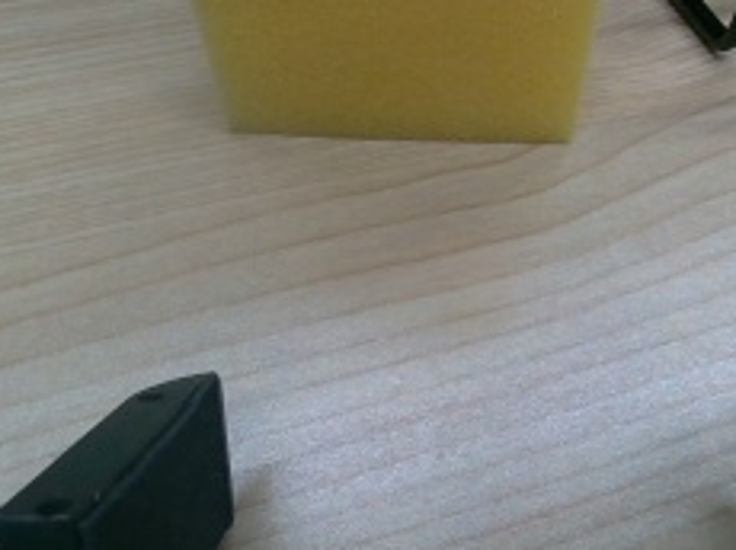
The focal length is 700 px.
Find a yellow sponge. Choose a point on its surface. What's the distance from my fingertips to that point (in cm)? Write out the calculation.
Where the fingertips would meet: at (488, 423), depth ≈ 11.4 cm
Yellow sponge: at (449, 65), depth ≈ 12.4 cm
Forward = object depth - fingertip depth = 12.4 - 11.4 = 1.0 cm
Right of the fingertips ≈ -0.6 cm
Down from the fingertips ≈ -6.3 cm
Total distance = √(forward² + right² + down²) = √(1.0² + (-0.6)² + (-6.3)²) = 6.4 cm
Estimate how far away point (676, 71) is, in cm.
15.1
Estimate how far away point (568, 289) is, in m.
0.12
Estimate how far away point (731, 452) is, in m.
0.11
